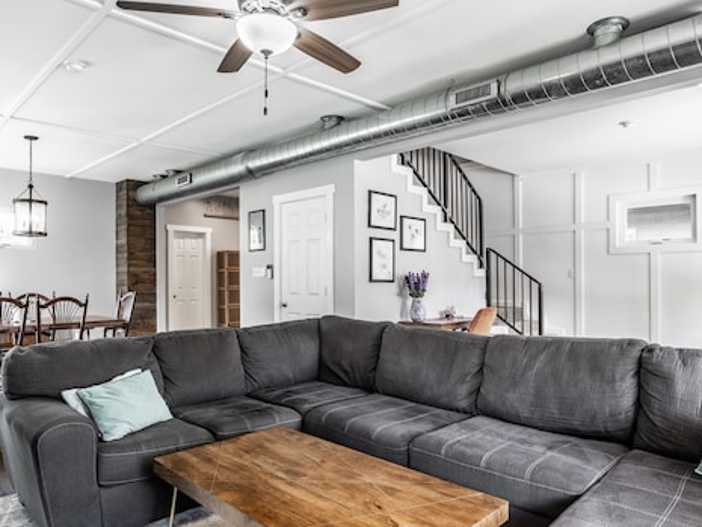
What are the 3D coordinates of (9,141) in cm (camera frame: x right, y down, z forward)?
(-356, -127, 530)

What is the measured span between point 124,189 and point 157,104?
11.9ft

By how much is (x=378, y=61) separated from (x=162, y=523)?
3010mm

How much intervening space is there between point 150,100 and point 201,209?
431 cm

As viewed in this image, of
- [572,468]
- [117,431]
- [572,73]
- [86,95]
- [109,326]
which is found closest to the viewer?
[572,468]

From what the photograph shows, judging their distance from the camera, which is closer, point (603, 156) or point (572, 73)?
point (572, 73)

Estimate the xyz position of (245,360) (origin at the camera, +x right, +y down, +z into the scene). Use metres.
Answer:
(-0.71, 0.66, 3.35)

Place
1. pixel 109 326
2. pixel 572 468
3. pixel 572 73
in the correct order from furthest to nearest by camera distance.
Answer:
pixel 109 326
pixel 572 73
pixel 572 468

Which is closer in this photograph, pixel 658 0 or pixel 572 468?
pixel 572 468

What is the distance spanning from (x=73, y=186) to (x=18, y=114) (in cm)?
299

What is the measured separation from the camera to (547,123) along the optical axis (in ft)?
15.1

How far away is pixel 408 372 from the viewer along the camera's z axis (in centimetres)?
308

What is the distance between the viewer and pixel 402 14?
2778 mm

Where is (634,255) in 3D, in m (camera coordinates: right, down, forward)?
(3.56, -0.09, 6.14)

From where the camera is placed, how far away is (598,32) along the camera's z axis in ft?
9.31

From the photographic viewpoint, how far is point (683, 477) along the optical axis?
1806 millimetres

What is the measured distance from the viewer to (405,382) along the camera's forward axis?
3079mm

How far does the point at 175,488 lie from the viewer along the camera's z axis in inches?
79.4

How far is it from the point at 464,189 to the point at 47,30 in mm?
5423

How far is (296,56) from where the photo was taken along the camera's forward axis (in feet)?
10.9

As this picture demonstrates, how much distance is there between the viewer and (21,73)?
3.56 metres

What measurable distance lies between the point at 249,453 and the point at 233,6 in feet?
7.56
